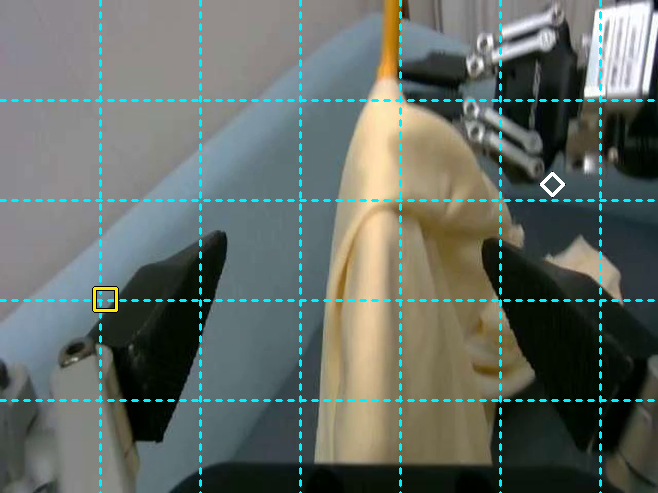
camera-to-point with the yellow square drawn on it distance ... 49.5cm
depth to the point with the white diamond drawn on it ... 66.6cm
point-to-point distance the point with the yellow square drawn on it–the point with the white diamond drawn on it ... 81.8cm
